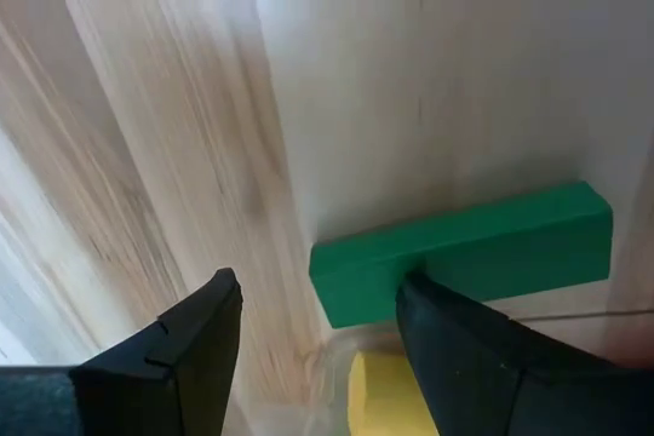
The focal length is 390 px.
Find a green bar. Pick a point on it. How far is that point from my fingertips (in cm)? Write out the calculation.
Where the fingertips would meet: at (318, 290), depth ≈ 11.0 cm
Green bar: at (460, 253), depth ≈ 9.5 cm
Forward = object depth − fingertip depth = 9.5 − 11.0 = -1.5 cm
Right of the fingertips ≈ 3.4 cm
Down from the fingertips ≈ -1.1 cm
Straight-line distance = √(forward² + right² + down²) = √((-1.5)² + 3.4² + (-1.1)²) = 3.9 cm
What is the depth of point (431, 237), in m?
0.097
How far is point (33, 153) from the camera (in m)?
0.101
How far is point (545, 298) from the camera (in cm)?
11.2
